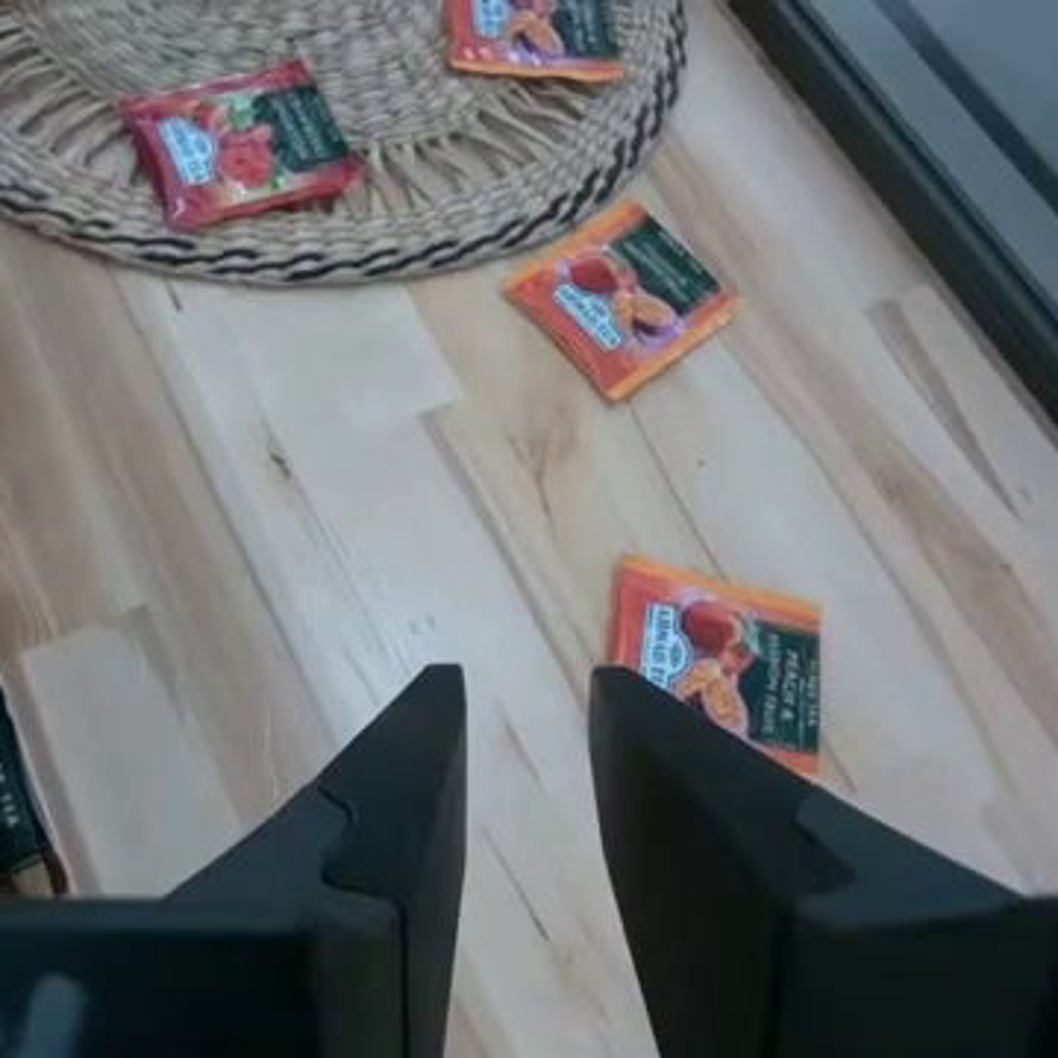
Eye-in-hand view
How wide do my fingers need to spread to hold the red tea sachet at (242, 145)?
(A) 12.8 centimeters
(B) 7.3 centimeters
Answer:
B
